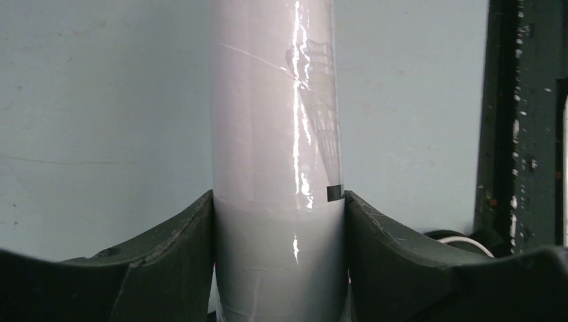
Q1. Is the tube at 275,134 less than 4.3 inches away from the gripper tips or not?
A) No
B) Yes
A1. B

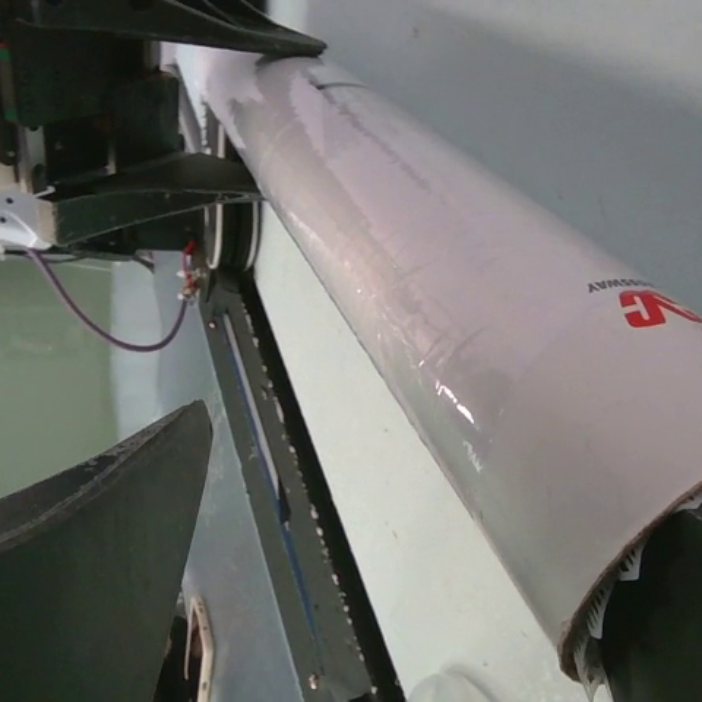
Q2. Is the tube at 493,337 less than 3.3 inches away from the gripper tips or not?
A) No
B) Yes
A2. B

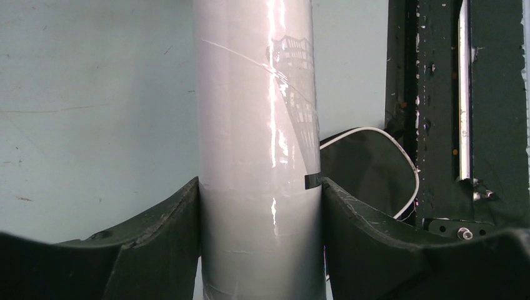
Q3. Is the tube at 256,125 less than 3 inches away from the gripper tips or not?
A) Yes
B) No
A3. A

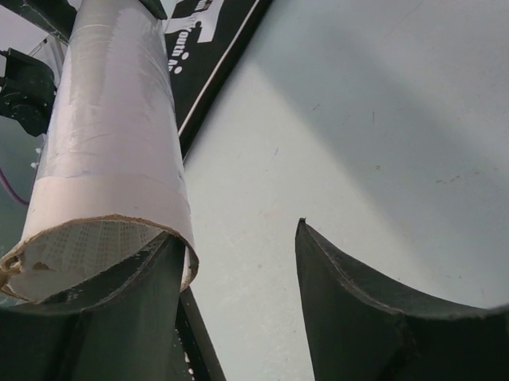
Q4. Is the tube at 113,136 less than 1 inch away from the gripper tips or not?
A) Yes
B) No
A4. B

